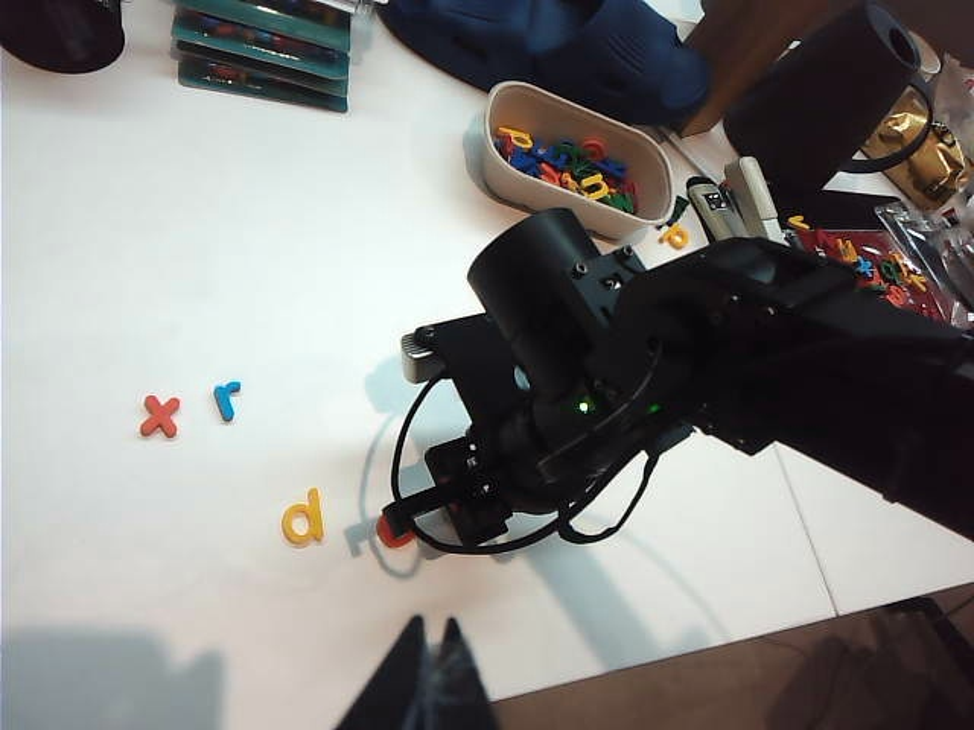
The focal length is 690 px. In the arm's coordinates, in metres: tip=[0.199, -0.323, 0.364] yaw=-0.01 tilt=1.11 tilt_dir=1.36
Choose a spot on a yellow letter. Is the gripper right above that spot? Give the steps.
Yellow letter: pixel (303, 520)
Where the gripper would land: below the image
Error right in the image ≈ 0.016 m
Error up in the image ≈ 0.125 m
Image right, in the arm's axes = (cos(yaw), sin(yaw)) = (cos(-0.01), sin(-0.01)) = (1.000, -0.010)
Image up, in the arm's axes = (-sin(yaw), cos(yaw)) = (0.010, 1.000)
Move = error right × image right + error up × image up = 0.016 × (1.000, -0.010) + 0.125 × (0.010, 1.000) = (0.017, 0.125) m
Goal = tip + move = (0.199, -0.323) + (0.017, 0.125) = (0.216, -0.198) m
Distance to move = √(0.017² + 0.125²) = 0.126 m
Lined up (within 0.02 m)? 0.126 ≥ 0.02, so no
